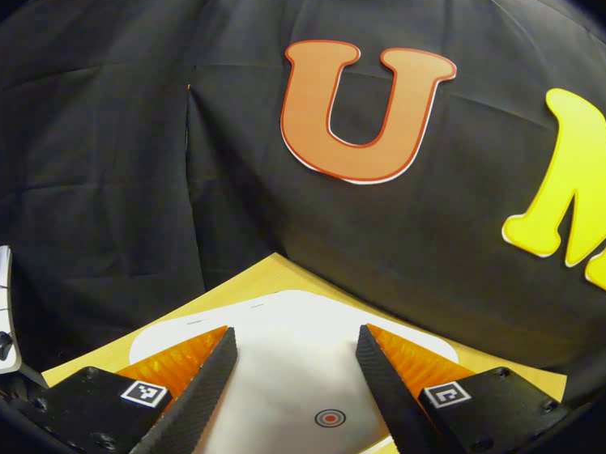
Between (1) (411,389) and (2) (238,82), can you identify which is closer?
(1) (411,389)

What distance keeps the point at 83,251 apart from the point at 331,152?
28.47 inches

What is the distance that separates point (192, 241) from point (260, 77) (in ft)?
1.77

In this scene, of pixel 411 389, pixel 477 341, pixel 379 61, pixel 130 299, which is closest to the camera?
pixel 411 389

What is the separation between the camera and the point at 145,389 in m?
0.06

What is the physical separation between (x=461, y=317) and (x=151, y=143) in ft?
2.68

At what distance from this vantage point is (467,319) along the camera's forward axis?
1.318ft

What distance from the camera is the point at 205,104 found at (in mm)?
502

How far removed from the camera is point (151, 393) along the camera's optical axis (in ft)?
0.20

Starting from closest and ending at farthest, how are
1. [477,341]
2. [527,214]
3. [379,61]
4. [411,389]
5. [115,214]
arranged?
1. [411,389]
2. [527,214]
3. [379,61]
4. [477,341]
5. [115,214]

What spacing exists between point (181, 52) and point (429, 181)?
636mm

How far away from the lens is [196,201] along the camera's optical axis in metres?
0.63

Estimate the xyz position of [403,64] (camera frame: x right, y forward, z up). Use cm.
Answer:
(15.0, 29.6, 27.9)

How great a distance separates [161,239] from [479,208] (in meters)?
0.76

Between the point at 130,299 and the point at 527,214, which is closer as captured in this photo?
the point at 527,214

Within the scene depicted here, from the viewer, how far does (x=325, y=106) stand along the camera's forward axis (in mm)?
384

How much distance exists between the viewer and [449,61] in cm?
25.9

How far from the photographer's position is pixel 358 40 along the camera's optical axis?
31.0 centimetres

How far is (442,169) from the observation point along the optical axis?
13.02 inches

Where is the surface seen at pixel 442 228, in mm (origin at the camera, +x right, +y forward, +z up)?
(217, 361, -3)

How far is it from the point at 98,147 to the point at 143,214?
0.25 metres

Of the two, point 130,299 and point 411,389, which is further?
point 130,299

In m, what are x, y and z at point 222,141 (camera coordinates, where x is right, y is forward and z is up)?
(-0.176, 0.519, 0.213)
